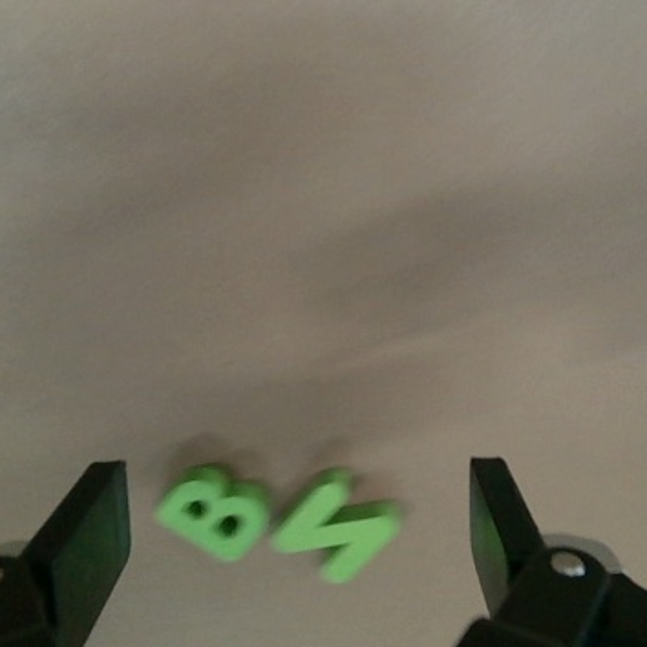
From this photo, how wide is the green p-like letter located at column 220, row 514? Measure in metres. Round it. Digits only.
0.03
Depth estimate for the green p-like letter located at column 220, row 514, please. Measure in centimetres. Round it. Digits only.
22
